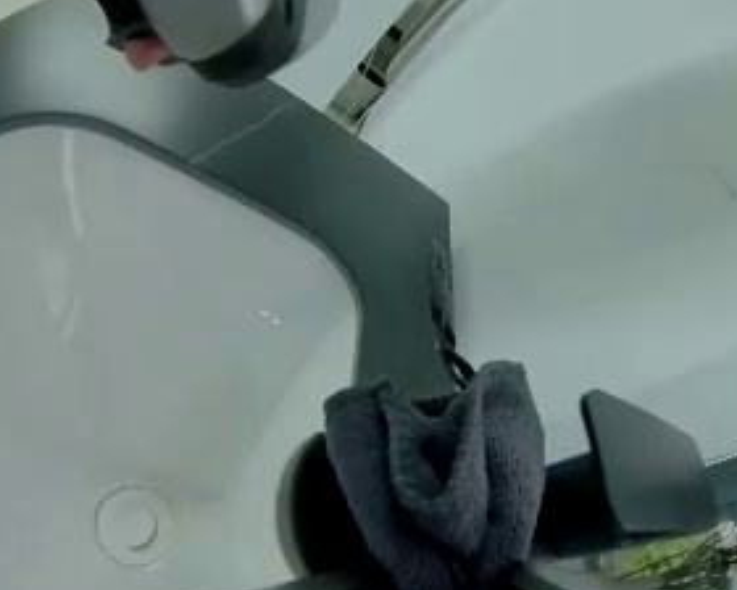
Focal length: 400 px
- the faucet at 646,467 z-depth: 9.1 cm
- depth at pixel 304,377: 27.4 cm
- spatial distance the faucet at 646,467 to pixel 304,377: 22.2 cm
- closer to viewer pixel 577,285 vs pixel 506,554: pixel 506,554
